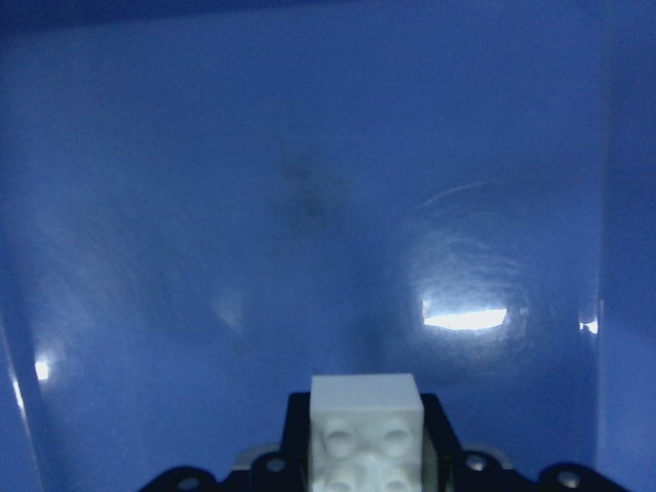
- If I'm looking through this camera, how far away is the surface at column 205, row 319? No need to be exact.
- Its depth is about 18 cm.
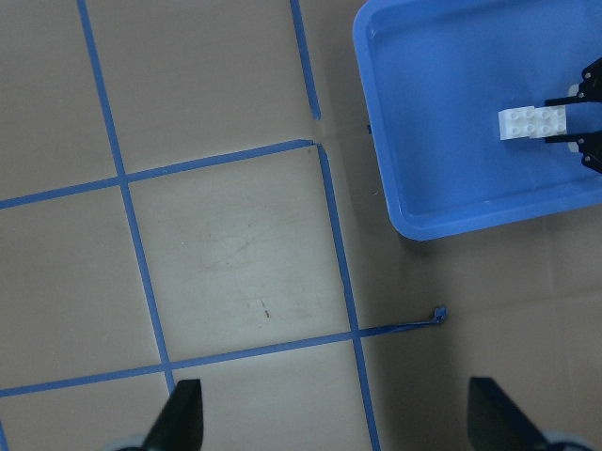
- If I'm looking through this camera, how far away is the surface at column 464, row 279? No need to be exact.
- Its depth is about 52 cm.
